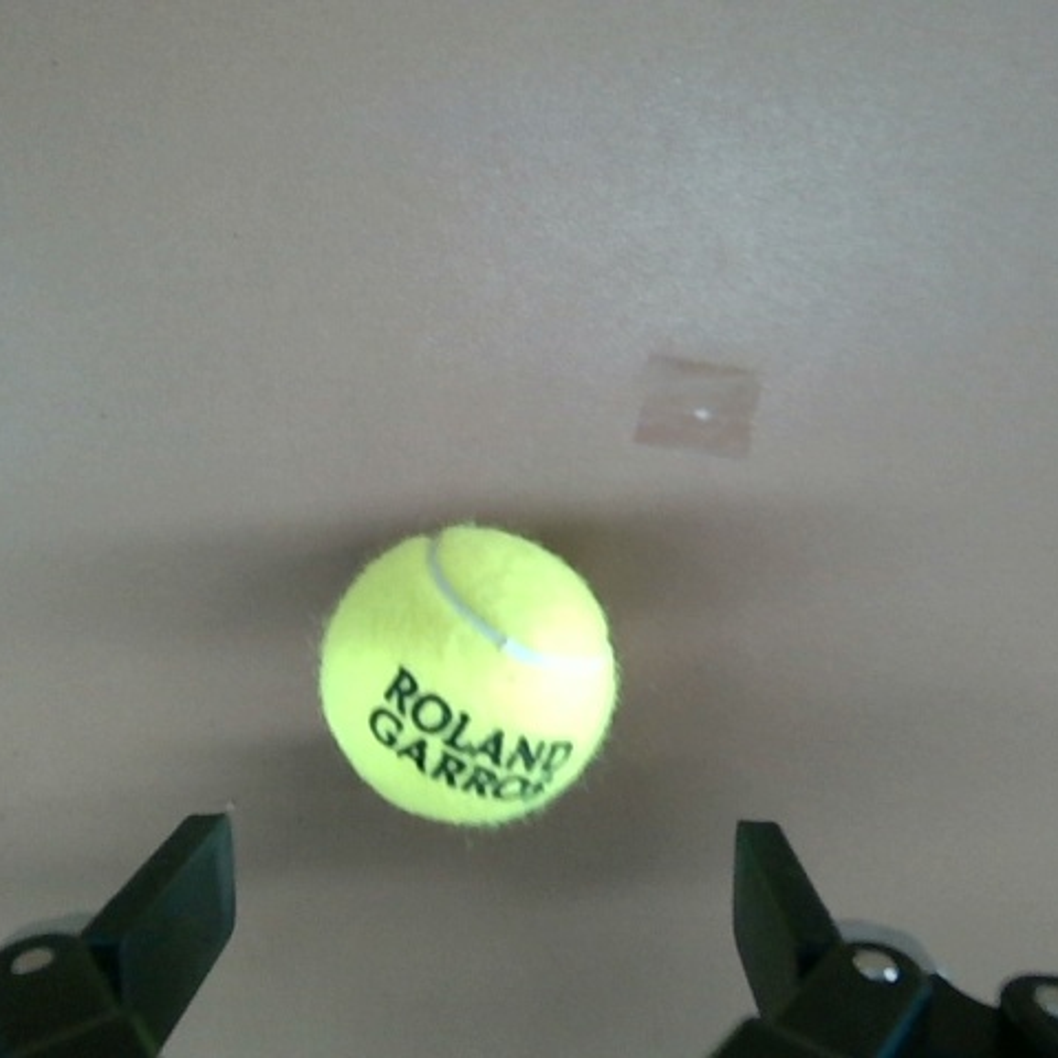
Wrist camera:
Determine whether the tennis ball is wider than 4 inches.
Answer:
no
